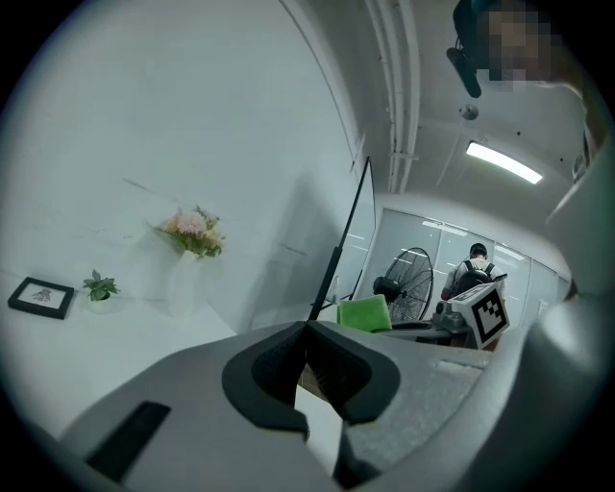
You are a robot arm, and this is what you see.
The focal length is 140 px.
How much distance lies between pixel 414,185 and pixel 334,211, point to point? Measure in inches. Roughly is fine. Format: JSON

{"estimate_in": 96}

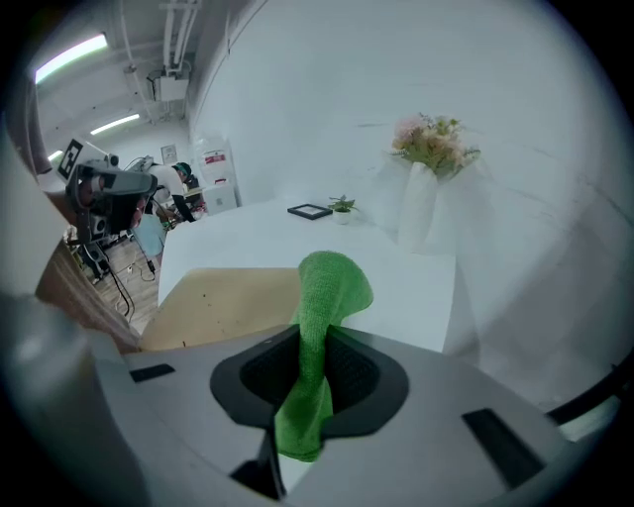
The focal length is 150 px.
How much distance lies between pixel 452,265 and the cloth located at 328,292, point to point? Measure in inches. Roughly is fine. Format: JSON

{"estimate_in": 15}

